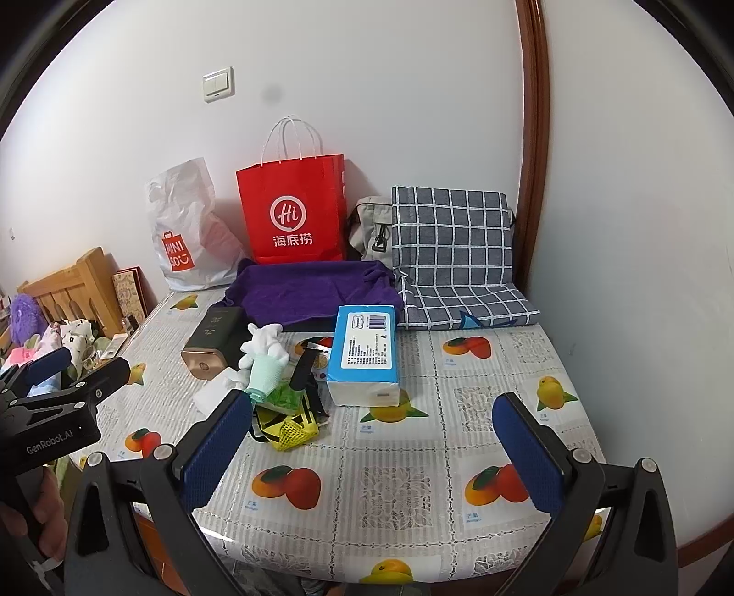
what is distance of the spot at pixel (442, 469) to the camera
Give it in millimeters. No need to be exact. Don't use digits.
two hundred eighty-five millimetres

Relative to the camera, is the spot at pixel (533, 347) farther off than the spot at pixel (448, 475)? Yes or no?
yes

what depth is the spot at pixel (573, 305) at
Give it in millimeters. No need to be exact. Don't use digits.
five hundred twenty-three millimetres

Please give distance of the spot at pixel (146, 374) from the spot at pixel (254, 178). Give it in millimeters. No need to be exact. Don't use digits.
four hundred sixty-six millimetres

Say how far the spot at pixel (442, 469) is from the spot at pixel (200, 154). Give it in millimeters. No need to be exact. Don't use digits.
eight hundred seventy-one millimetres

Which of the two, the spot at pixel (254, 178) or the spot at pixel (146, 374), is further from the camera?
the spot at pixel (254, 178)

